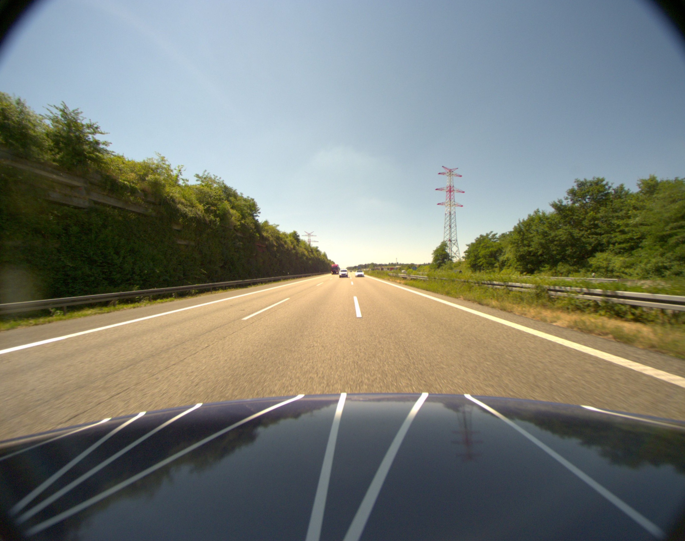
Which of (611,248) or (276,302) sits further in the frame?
(611,248)

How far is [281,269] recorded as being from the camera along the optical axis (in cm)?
4744

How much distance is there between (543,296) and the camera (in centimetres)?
819

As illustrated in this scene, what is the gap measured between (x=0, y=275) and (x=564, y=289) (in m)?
20.9

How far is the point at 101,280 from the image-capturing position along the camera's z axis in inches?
500

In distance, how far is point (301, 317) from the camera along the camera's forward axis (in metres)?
8.58

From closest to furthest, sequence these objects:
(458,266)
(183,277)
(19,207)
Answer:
(19,207) → (183,277) → (458,266)

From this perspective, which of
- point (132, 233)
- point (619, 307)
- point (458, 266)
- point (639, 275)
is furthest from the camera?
point (458, 266)

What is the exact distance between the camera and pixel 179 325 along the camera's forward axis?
7.89 meters

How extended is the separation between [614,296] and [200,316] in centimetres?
1291

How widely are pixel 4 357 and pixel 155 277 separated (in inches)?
488

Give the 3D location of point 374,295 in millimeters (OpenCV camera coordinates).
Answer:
(1903, 1359, 14851)

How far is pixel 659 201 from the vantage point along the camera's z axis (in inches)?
938

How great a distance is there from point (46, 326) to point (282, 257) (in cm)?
4261

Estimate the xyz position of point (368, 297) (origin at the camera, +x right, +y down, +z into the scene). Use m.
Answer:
(1.39, 1.39, 13.65)

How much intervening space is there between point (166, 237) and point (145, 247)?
2733 mm

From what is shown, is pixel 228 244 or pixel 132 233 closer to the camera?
pixel 132 233

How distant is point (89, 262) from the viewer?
13.1 m

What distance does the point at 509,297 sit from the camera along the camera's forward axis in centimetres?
960

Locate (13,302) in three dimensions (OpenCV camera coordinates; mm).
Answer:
(-13148, 1152, 9567)

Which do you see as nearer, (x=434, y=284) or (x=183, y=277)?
(x=434, y=284)

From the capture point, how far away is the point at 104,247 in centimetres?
1387

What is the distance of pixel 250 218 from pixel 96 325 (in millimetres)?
31529
